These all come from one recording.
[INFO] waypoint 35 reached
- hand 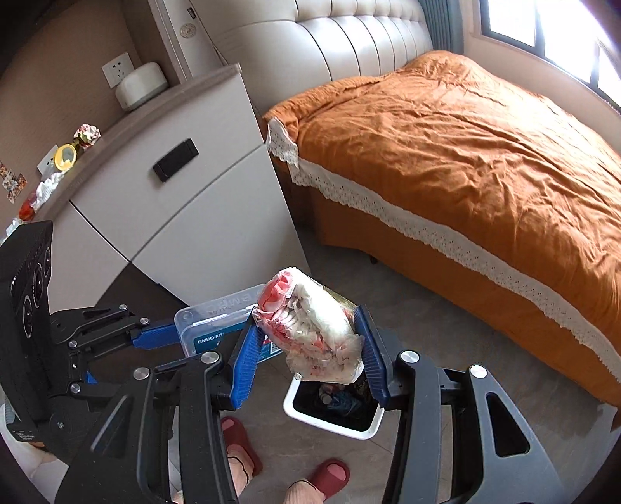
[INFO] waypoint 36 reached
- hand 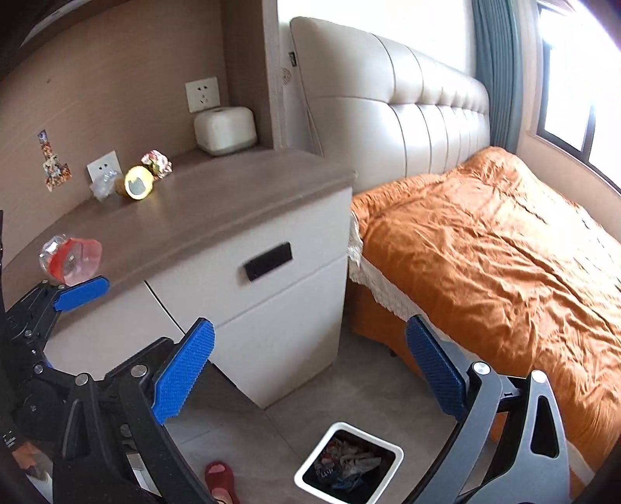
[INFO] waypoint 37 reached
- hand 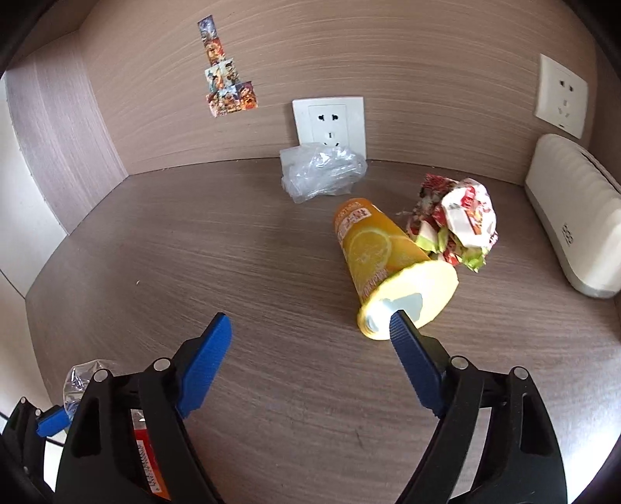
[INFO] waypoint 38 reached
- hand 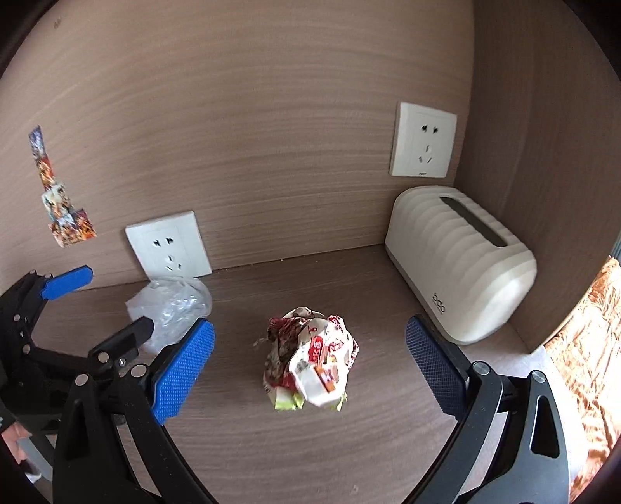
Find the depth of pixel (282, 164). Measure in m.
0.215 m.
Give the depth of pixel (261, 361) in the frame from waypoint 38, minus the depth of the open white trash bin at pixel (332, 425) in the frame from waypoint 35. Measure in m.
-0.209 m.
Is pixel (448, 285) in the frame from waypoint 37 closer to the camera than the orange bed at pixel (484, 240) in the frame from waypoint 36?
Yes.
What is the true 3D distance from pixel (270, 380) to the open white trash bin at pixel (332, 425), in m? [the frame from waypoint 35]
0.395 m.
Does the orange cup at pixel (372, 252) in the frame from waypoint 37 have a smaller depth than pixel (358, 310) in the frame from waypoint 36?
Yes.
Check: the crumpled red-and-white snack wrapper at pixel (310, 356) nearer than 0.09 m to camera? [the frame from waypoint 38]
No.
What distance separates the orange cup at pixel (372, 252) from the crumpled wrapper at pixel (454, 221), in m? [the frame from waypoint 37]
0.054 m.
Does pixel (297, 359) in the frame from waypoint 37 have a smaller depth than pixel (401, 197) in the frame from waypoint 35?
Yes.
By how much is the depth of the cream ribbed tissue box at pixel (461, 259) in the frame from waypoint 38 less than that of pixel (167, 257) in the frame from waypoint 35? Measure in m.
0.195 m.
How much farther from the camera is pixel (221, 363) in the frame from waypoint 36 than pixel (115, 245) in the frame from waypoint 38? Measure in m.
0.180 m.
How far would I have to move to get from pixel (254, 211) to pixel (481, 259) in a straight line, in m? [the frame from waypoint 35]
0.513 m.
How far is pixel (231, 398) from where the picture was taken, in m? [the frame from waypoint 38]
0.160 m.
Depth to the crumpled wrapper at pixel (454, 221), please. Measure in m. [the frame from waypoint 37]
0.118 m.
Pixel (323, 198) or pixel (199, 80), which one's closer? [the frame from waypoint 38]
Pixel (199, 80).
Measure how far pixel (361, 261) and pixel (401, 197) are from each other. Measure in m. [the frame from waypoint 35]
0.477 m.
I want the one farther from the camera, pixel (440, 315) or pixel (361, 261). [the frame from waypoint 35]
Pixel (361, 261).
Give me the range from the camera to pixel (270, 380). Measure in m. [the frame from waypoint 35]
0.738 m.
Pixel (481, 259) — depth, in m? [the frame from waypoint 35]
0.432 m.
